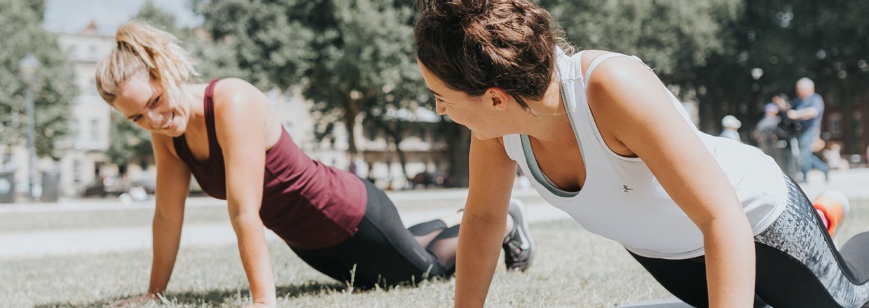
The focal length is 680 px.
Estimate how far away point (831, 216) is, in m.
3.013
